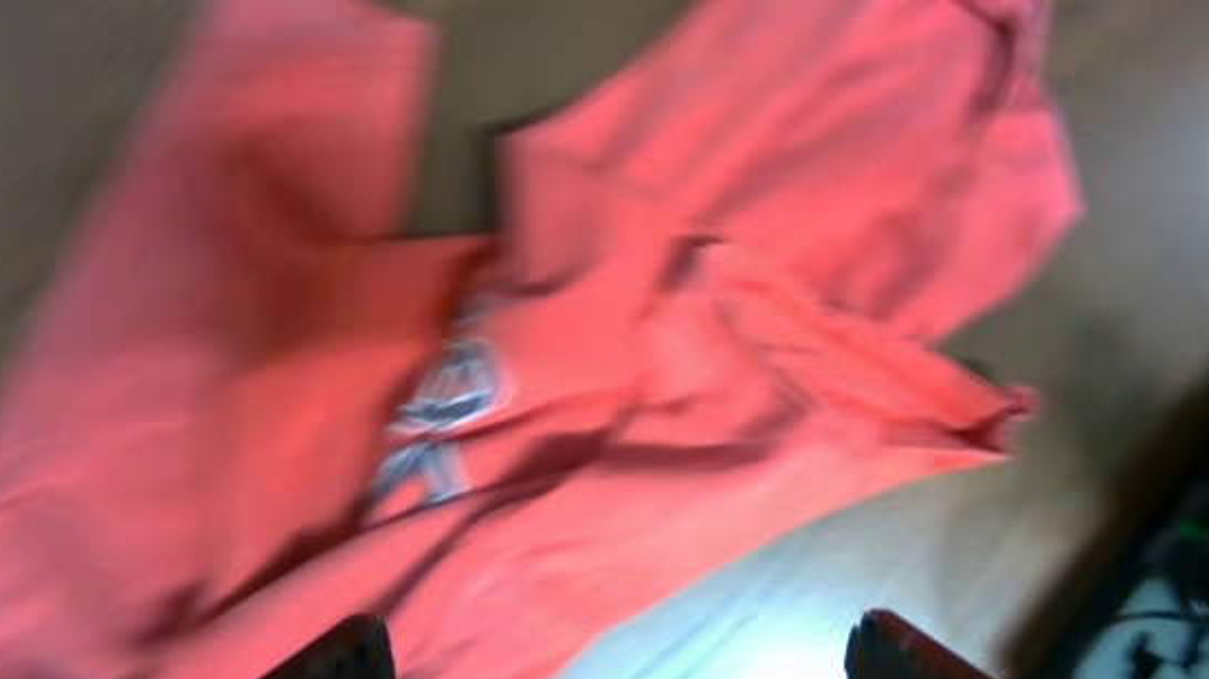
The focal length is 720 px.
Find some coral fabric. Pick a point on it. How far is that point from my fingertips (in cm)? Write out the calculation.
Where the fingertips would meet: at (615, 649), depth ~ 9.5 cm
Coral fabric: at (796, 194), depth ~ 30.5 cm
Ahead = object depth - fingertip depth = 30.5 - 9.5 = 21.0 cm
Right of the fingertips ~ 7.6 cm
Down from the fingertips ~ -12.0 cm
Distance = sqrt(ahead**2 + right**2 + down**2) = sqrt(21.0**2 + 7.6**2 + (-12.0)**2) = 25.4 cm
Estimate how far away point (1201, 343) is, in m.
0.340
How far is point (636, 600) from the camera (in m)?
0.275
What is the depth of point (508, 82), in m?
0.316
